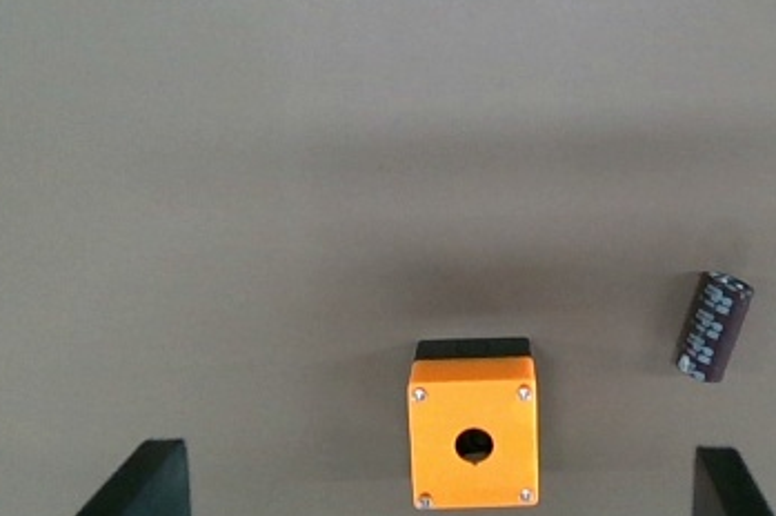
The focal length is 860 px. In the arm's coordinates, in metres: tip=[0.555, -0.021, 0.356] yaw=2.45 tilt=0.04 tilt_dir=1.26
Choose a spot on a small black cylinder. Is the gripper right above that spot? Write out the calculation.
Small black cylinder: pixel (725, 296)
Going straight down, the gripper lands at: (473, 165)
Error right in the image ~ 0.148 m
Error up in the image ~ -0.079 m
Image right, in the arm's axes = (cos(yaw), sin(yaw)) = (cos(2.45), sin(2.45)) = (-0.770, 0.638)
Image up, in the arm's axes = (-sin(yaw), cos(yaw)) = (-0.638, -0.770)
Move = error right * image right + error up * image up = 0.148 * (-0.770, 0.638) + (-0.079) * (-0.638, -0.770) = (-0.064, 0.155) m
New position = tip + move = (0.555, -0.021) + (-0.064, 0.155) = (0.491, 0.134) m
Distance to move = sqrt((-0.064)**2 + 0.155**2) = 0.168 m
Lined up (within 0.02 m)? 0.168 >= 0.02, so no
